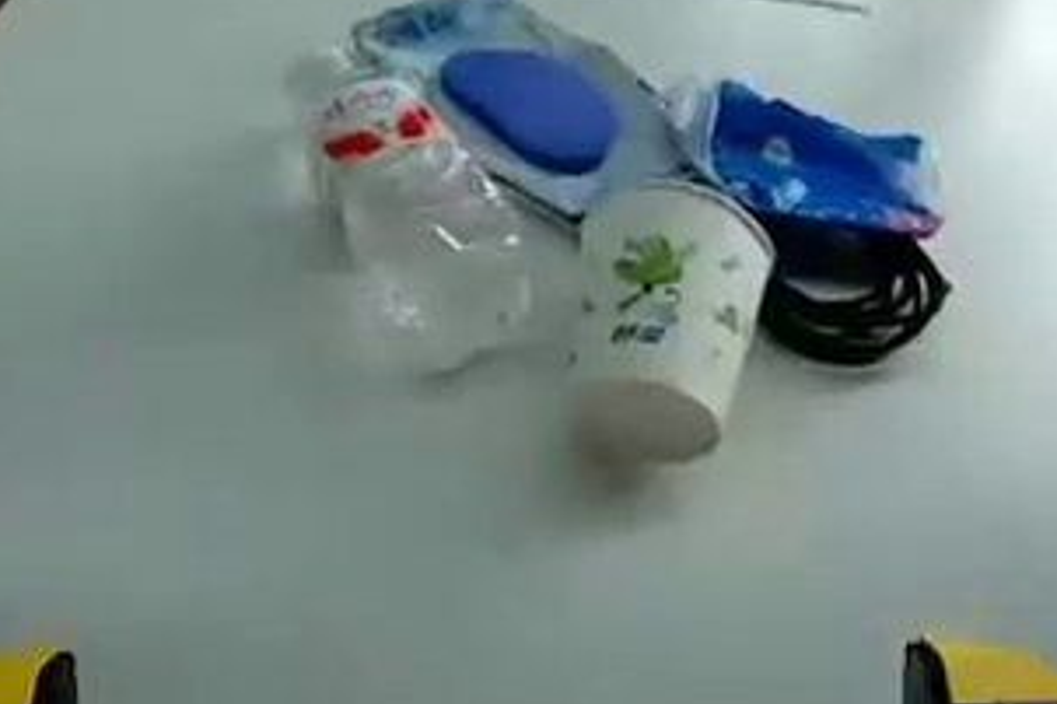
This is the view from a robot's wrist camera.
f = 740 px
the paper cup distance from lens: 0.236m
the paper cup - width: 0.059m
